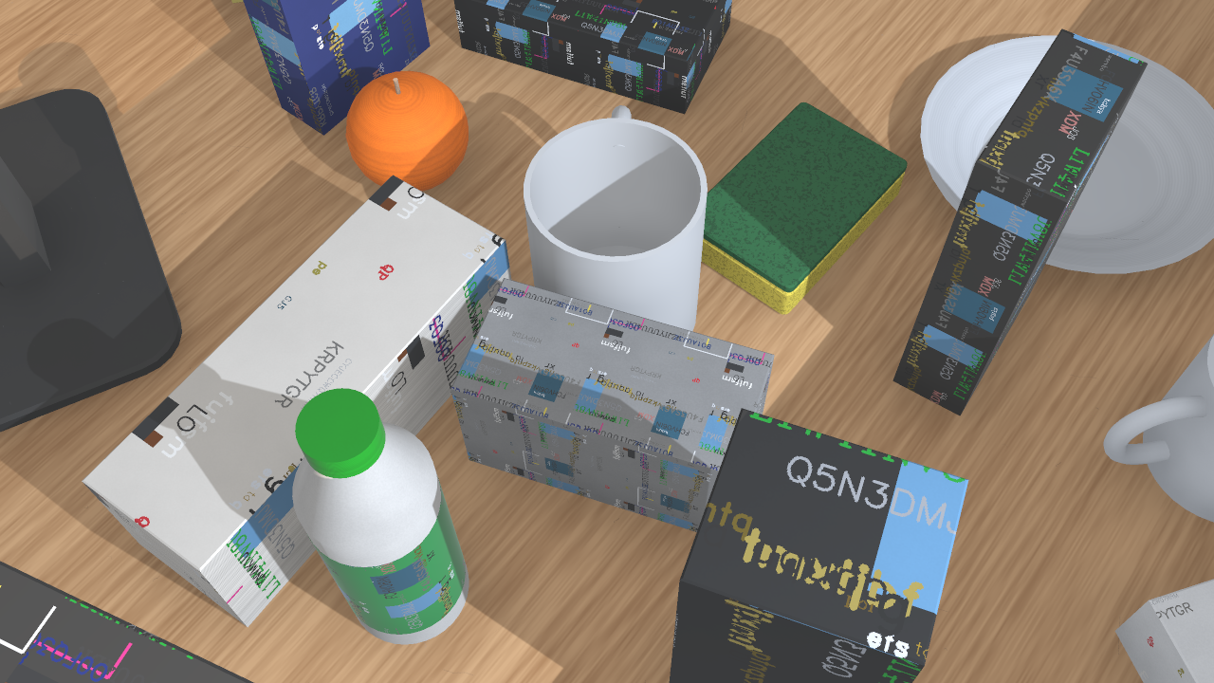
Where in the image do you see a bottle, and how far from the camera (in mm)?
(378,518), 445 mm

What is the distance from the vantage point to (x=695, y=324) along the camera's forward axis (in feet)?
2.097

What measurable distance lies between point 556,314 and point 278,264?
0.647 feet

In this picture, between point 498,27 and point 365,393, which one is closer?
point 365,393

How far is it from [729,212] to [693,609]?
1.023 ft

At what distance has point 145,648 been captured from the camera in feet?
0.814

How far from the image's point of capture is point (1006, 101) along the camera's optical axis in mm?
711

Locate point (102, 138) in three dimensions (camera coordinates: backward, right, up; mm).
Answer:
(-703, -299, 120)

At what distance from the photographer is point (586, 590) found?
562mm

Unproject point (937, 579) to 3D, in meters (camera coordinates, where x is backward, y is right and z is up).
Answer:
(-0.357, 0.100, -0.072)

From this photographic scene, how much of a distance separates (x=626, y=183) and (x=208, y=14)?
0.338 metres

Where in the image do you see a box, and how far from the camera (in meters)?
(604,401), 0.530 meters

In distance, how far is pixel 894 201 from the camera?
681 millimetres

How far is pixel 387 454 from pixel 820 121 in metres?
0.354

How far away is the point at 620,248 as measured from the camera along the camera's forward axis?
2.171 ft

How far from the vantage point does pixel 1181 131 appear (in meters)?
0.689

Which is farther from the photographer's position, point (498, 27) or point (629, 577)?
point (498, 27)

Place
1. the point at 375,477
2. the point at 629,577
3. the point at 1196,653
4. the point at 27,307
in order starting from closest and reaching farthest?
the point at 375,477, the point at 1196,653, the point at 629,577, the point at 27,307

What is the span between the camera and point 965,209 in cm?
49.3
